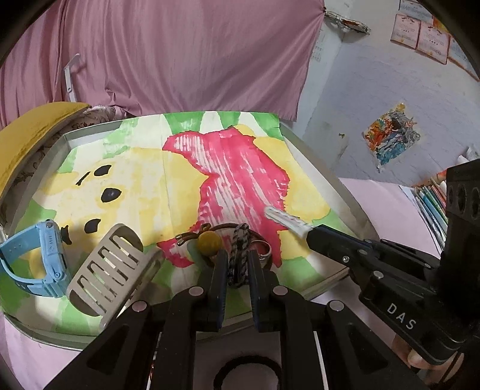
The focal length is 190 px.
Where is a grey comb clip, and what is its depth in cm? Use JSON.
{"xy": [114, 274], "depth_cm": 6.8}
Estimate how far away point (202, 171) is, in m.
0.20
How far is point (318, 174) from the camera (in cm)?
22.5
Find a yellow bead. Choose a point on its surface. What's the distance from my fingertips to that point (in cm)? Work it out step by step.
Where the fingertips would meet: pixel (236, 257), depth ≈ 13.1 cm
Yellow bead: pixel (209, 243), depth ≈ 12.2 cm
Forward = object depth − fingertip depth = 12.2 − 13.1 = -0.9 cm
Right of the fingertips ≈ -1.9 cm
Down from the fingertips ≈ -1.2 cm
Straight-line distance = √(forward² + right² + down²) = √((-0.9)² + (-1.9)² + (-1.2)²) = 2.4 cm
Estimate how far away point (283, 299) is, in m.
0.07
